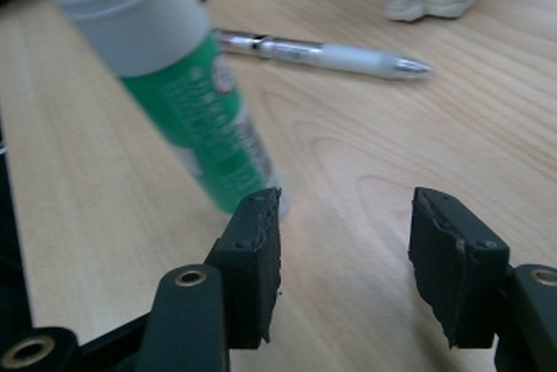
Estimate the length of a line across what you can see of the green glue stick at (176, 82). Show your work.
Actual size ≈ 2.4 cm
Edges: (144, 108), (219, 49)
Apparent size = √((219 − 144)² + (108 − 49)²) = 95 px
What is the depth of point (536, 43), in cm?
16.1
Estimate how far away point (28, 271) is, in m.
0.14
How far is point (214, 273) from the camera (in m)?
0.07
